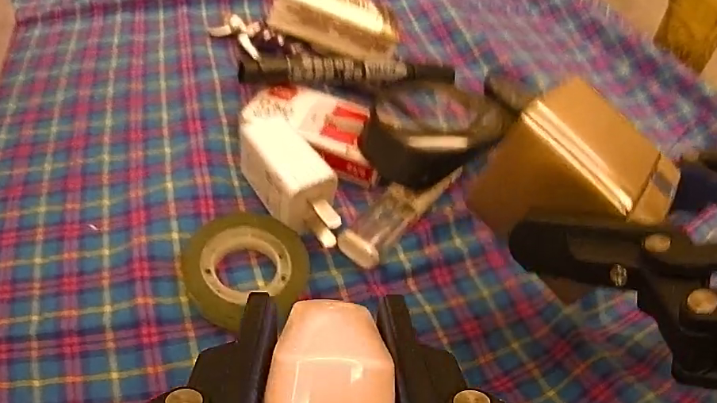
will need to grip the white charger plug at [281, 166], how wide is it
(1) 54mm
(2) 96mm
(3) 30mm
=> 3
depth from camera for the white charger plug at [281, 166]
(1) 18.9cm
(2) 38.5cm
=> 1
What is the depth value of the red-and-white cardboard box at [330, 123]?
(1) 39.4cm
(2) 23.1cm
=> 2
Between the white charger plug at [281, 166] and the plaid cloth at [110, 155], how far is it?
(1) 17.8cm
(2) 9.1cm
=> 2
